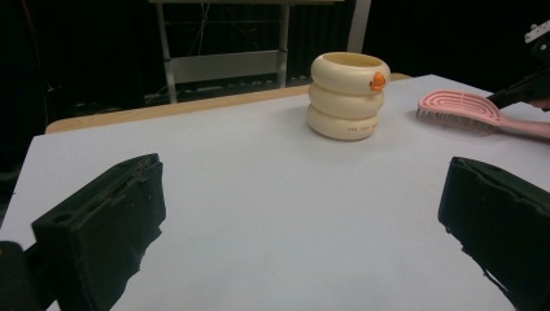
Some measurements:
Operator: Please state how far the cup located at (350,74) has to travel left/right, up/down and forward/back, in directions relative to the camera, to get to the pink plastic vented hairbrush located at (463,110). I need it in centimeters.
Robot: right by 19.9 / down by 2.8 / forward by 9.3
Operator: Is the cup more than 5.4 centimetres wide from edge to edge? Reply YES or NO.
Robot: YES
